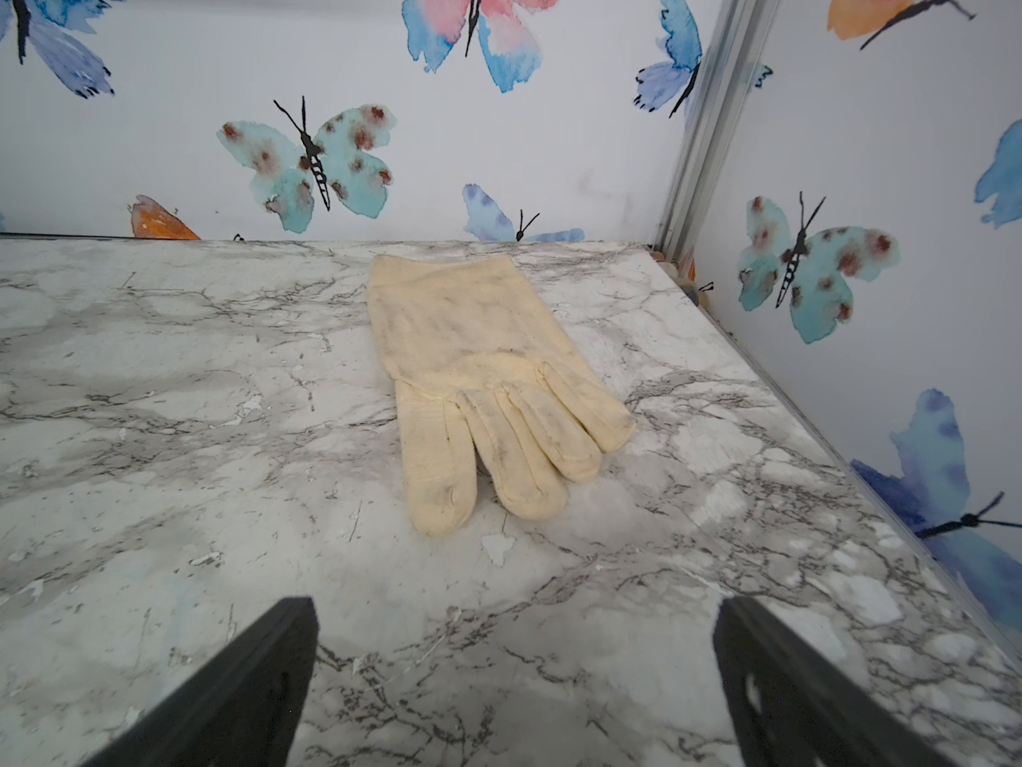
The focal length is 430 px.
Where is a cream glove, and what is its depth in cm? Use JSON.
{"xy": [495, 381], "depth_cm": 26.3}
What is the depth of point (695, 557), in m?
0.204
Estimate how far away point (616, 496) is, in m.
0.225
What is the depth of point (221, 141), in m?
0.376
